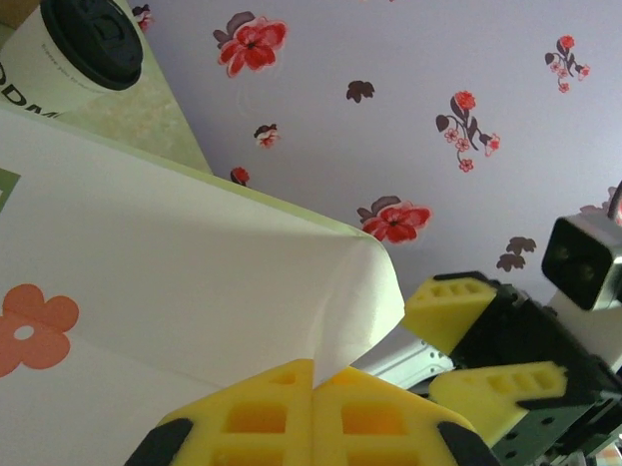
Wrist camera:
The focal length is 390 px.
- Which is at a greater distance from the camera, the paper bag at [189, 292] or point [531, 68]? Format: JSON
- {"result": "point [531, 68]"}
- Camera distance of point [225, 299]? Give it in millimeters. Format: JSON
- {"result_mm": 127}
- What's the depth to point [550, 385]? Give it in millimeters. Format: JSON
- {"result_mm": 189}
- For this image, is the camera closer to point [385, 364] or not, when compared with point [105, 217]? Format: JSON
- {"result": false}
